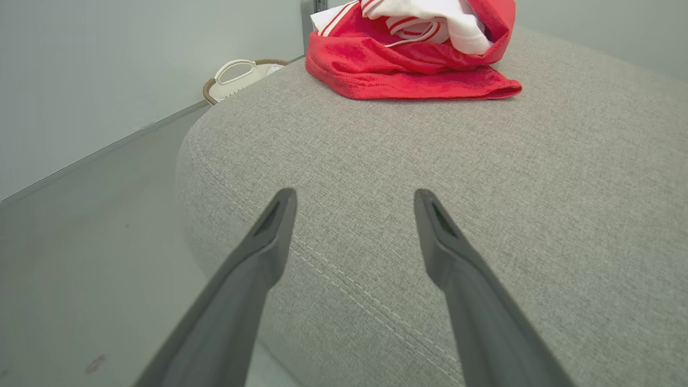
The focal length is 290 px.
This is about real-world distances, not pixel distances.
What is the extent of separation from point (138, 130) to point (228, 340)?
28.92 inches

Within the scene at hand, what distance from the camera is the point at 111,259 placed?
481 mm

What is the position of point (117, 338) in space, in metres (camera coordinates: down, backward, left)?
(0.202, -0.401, 0.316)

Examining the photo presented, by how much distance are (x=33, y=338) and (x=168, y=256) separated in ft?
0.662

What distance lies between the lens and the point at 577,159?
20.8cm

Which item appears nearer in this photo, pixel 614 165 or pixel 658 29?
pixel 614 165

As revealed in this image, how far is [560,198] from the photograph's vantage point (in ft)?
0.619

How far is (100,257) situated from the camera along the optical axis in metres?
0.483

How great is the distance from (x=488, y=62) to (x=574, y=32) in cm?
53.5

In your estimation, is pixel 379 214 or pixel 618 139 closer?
pixel 379 214

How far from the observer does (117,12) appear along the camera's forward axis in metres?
0.496

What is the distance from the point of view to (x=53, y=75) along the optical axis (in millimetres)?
474

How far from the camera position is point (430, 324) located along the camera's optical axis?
0.157m

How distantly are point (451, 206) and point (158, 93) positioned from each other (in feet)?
2.236

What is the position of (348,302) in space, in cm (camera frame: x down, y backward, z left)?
(6.4, -17.4, -0.3)

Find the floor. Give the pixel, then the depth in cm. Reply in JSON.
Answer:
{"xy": [82, 276], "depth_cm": 45.9}

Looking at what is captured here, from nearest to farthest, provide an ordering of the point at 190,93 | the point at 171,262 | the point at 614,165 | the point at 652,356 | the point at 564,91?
the point at 652,356 < the point at 614,165 < the point at 564,91 < the point at 171,262 < the point at 190,93

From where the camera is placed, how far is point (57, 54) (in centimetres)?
46.3
